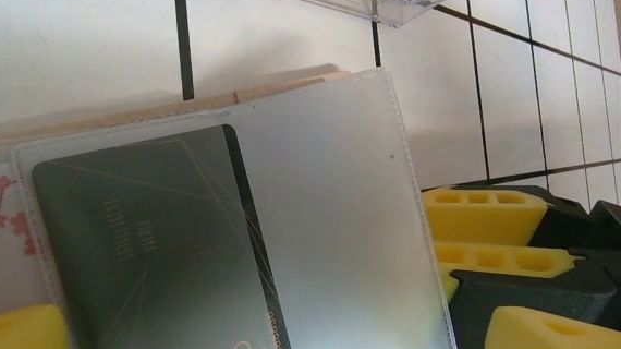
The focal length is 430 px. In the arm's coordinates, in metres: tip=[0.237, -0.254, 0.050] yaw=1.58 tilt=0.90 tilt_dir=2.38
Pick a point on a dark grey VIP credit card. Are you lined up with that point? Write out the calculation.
Dark grey VIP credit card: at (153, 277)
Spot straight below the gripper: (210, 309)
Offset right in the image ≈ -0.016 m
Offset up in the image ≈ 0.009 m
Image right, in the arm's axes = (cos(yaw), sin(yaw)) = (cos(1.58), sin(1.58)) = (-0.009, 1.000)
Image up, in the arm's axes = (-sin(yaw), cos(yaw)) = (-1.000, -0.009)
Move = offset right · image right + offset up · image up = -0.016 · (-0.009, 1.000) + 0.009 · (-1.000, -0.009) = (-0.009, -0.016) m
Target = tip + move = (0.237, -0.254) + (-0.009, -0.016) = (0.228, -0.270) m
Distance to move = √((-0.009)² + (-0.016)²) = 0.018 m
Lined up (within 0.02 m)? 0.018 < 0.02, so yes
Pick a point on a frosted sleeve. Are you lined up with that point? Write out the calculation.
Frosted sleeve: at (348, 233)
Spot straight below the gripper: (210, 309)
Offset right in the image ≈ 0.032 m
Offset up in the image ≈ 0.020 m
Image right, in the arm's axes = (cos(yaw), sin(yaw)) = (cos(1.58), sin(1.58)) = (-0.009, 1.000)
Image up, in the arm's axes = (-sin(yaw), cos(yaw)) = (-1.000, -0.009)
Move = offset right · image right + offset up · image up = 0.032 · (-0.009, 1.000) + 0.020 · (-1.000, -0.009) = (-0.020, 0.032) m
Target = tip + move = (0.237, -0.254) + (-0.020, 0.032) = (0.217, -0.222) m
Distance to move = √((-0.020)² + 0.032²) = 0.038 m
Lined up (within 0.02 m)? 0.038 ≥ 0.02, so no
